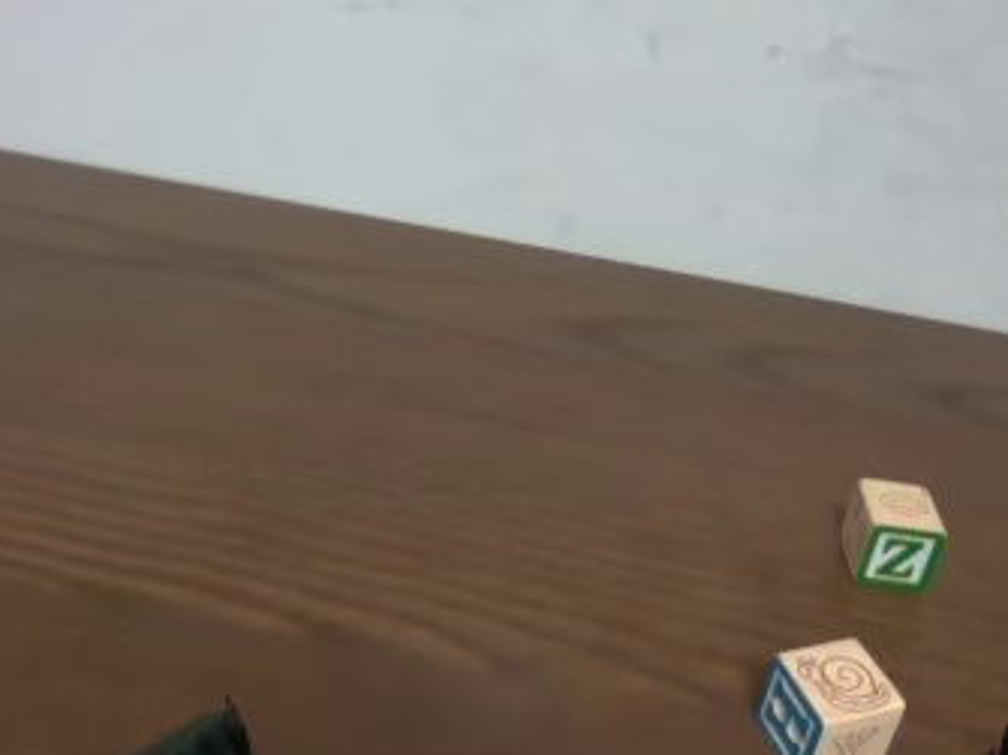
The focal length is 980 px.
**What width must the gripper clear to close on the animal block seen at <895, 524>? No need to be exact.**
39 millimetres

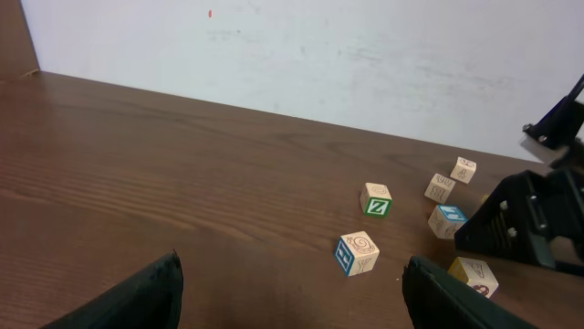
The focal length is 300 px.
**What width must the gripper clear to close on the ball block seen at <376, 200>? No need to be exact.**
38 millimetres

